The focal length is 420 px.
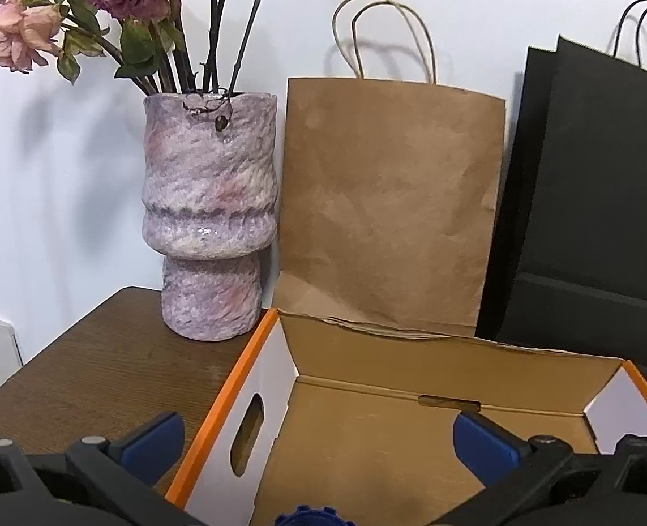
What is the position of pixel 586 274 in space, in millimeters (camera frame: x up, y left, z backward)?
(-4, -222, -308)

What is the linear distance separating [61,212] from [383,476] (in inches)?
21.92

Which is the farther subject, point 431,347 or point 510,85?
point 510,85

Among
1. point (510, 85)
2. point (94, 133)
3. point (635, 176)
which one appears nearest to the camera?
point (635, 176)

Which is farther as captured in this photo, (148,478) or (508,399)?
(508,399)

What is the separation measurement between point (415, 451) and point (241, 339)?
8.32 inches

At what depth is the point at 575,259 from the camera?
307mm

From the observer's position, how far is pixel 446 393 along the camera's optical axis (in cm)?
34.9

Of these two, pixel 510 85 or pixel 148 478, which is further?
pixel 510 85

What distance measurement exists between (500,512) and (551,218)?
297mm

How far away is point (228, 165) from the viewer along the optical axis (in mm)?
344

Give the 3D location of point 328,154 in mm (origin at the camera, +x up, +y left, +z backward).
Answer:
(101, -4, -386)

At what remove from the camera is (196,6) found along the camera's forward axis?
1.316 ft

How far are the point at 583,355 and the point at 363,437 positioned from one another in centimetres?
20.5

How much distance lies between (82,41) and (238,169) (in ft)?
0.62

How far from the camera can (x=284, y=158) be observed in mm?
405

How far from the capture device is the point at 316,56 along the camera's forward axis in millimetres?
402

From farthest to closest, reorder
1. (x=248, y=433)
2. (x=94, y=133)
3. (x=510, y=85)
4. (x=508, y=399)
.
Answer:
(x=94, y=133) → (x=510, y=85) → (x=508, y=399) → (x=248, y=433)

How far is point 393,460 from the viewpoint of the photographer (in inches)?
11.22

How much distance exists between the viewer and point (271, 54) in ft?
1.34

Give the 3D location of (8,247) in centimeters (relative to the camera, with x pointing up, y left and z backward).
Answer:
(4.4, 54.6, -58.7)

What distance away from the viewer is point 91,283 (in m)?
0.57

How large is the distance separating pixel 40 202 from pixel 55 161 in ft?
0.25
